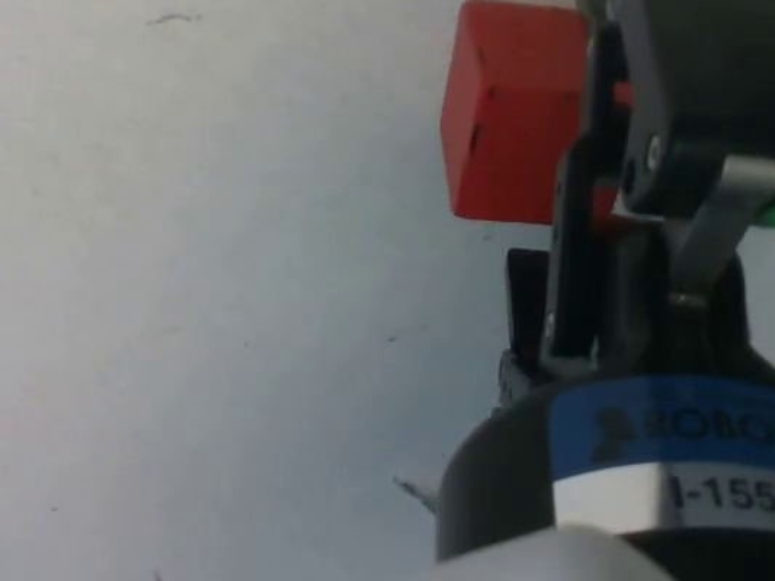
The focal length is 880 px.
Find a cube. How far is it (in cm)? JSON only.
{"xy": [503, 115], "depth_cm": 23.7}
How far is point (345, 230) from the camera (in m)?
0.326
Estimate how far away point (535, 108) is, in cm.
23.6
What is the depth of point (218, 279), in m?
0.336
